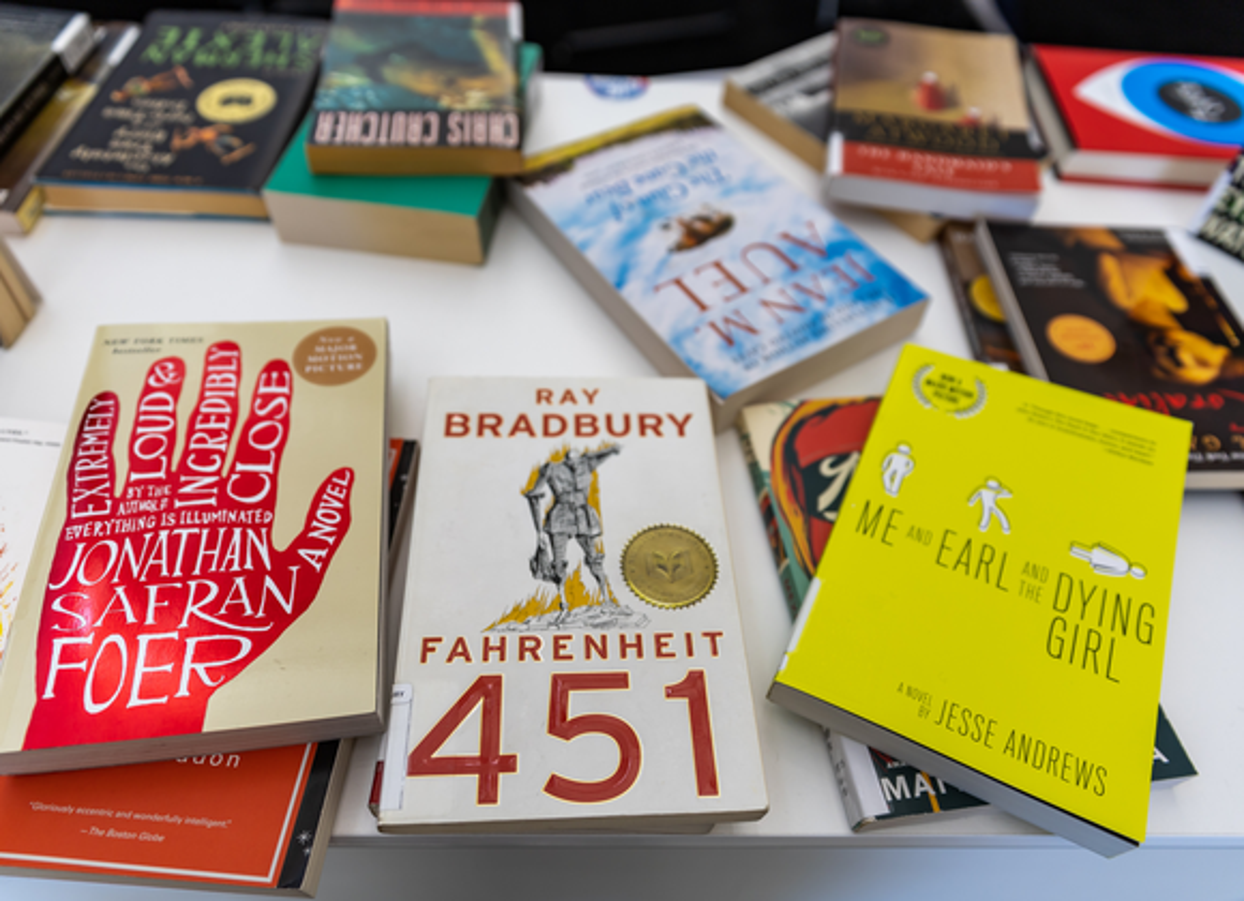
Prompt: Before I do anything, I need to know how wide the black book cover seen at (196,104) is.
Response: Around 118 mm across.

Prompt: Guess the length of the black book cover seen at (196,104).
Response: 190 mm or so.

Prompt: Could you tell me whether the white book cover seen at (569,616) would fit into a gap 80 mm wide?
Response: No.

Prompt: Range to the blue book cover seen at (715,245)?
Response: I'd estimate 520 mm.

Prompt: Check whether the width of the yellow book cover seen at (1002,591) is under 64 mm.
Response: No.

